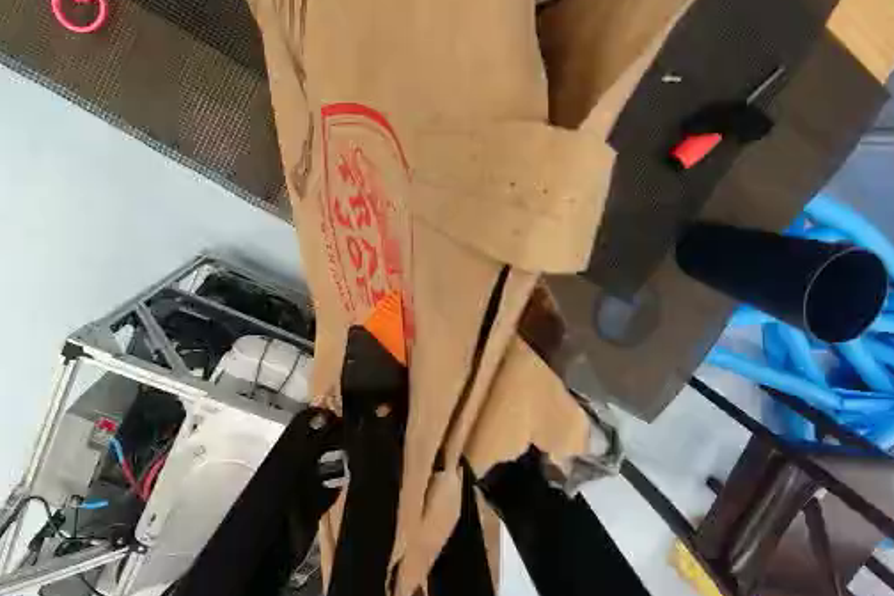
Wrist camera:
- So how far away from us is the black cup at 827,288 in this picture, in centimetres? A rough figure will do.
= 39
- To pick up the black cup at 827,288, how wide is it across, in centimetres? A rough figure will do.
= 7
